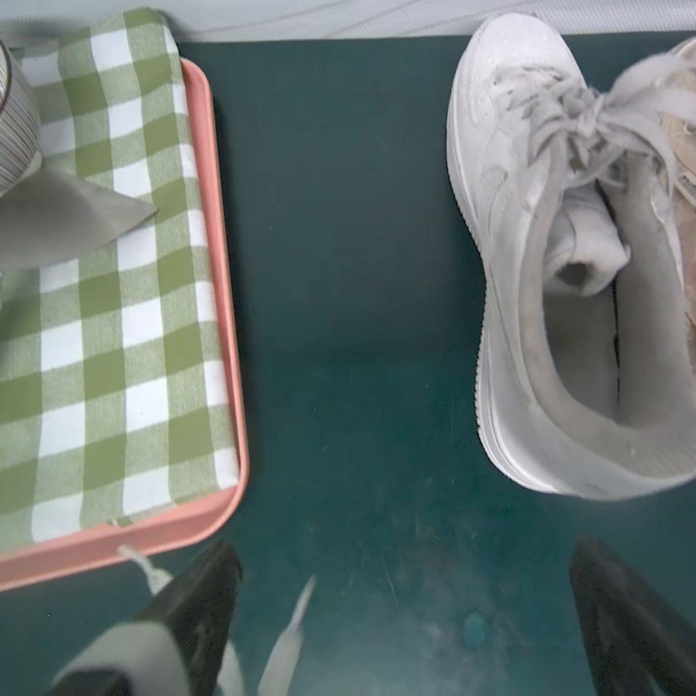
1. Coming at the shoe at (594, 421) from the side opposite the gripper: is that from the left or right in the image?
Right
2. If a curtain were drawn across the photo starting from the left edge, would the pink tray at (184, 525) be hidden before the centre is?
Yes
